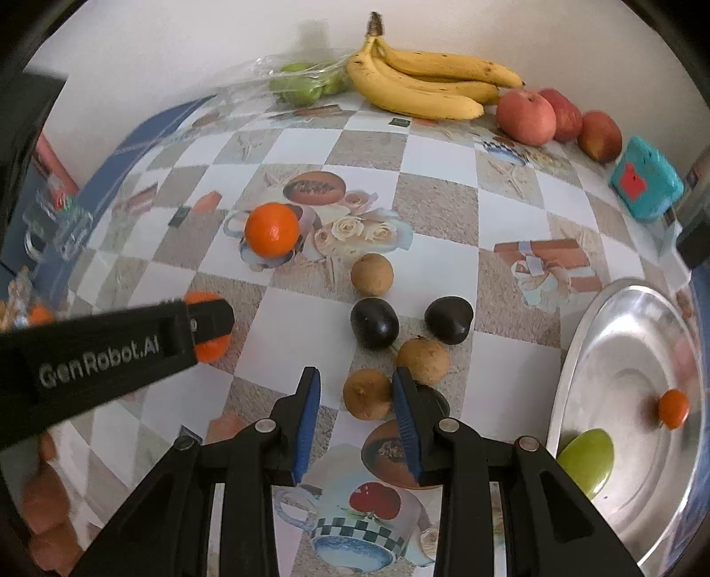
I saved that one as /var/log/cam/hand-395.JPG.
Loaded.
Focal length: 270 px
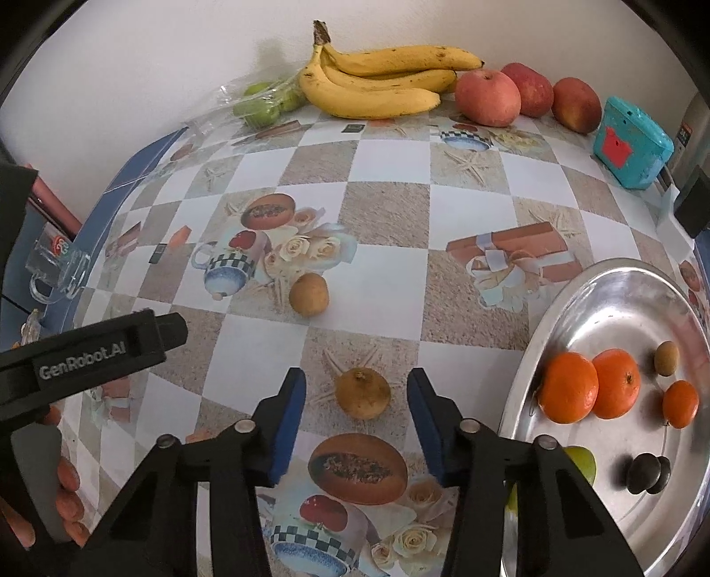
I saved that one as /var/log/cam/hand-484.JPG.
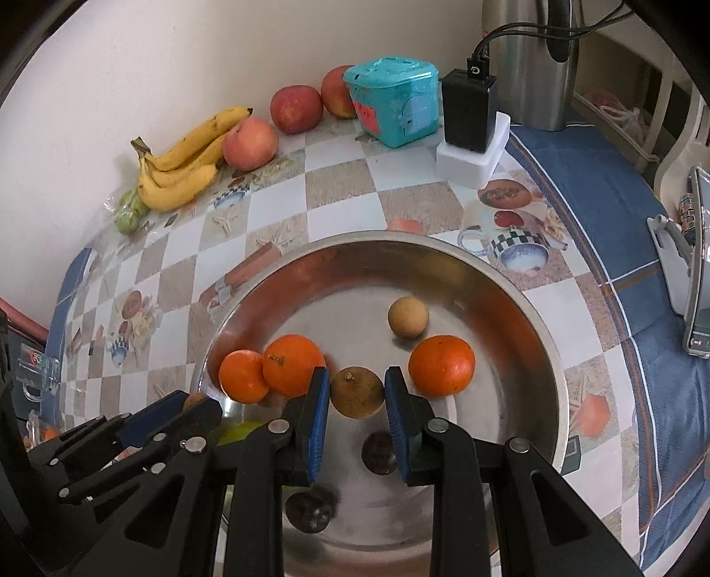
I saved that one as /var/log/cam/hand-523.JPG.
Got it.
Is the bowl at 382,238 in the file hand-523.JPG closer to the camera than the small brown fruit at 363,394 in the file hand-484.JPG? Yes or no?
no
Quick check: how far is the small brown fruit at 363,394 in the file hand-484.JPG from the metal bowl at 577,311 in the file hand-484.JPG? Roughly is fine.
126 mm
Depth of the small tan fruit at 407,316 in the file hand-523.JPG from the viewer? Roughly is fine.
159 mm
